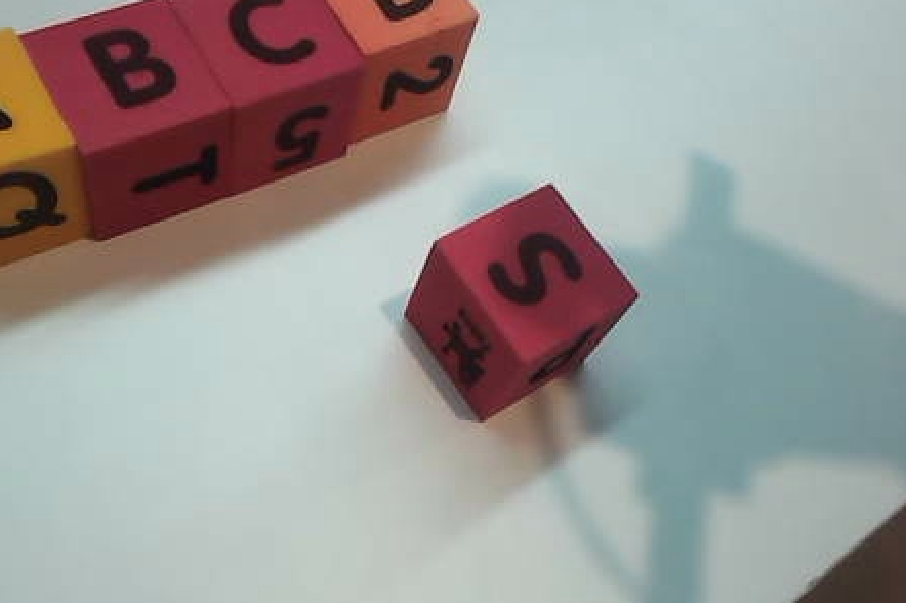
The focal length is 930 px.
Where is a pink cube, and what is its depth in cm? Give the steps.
Location: (136, 91)
Edges: (74, 134), (216, 82)
Apparent size = √((216 − 74)² + (134 − 82)²) = 151 px
Real size ≈ 4.9 cm
Distance = focal length × real size ÷ apparent size = 930 × 4.9 ÷ 151 = 30.2 cm
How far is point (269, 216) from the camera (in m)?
0.349
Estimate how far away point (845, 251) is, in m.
0.398
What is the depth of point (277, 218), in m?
0.349
